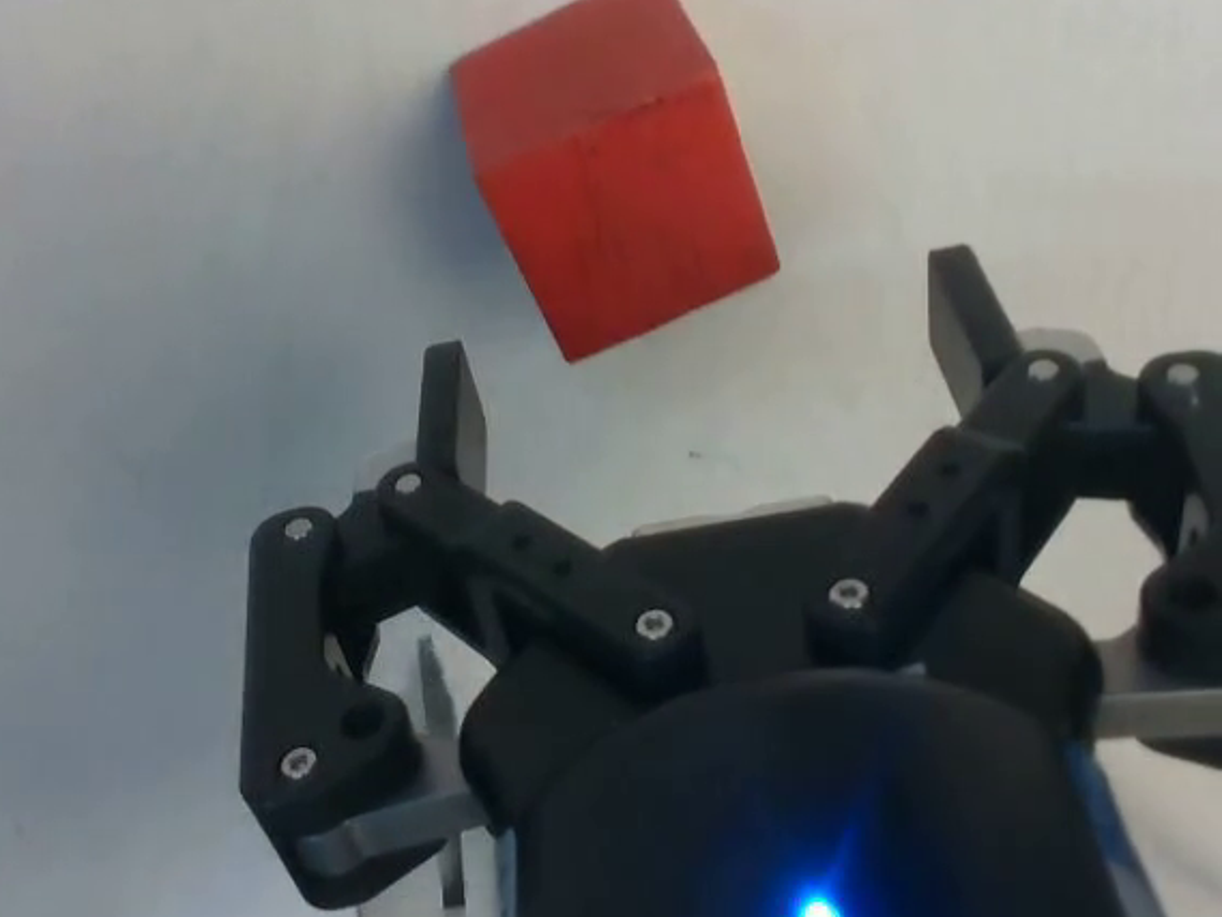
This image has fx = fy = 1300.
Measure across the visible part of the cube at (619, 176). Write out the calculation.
True span ≈ 6.9 cm
Endpoints: (547, 16), (682, 315)
Span in the image = sqrt((682 - 547)^2 + (315 - 16)^2) = 328 px
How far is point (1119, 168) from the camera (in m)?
0.320
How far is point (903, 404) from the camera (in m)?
0.361
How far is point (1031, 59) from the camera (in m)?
0.298
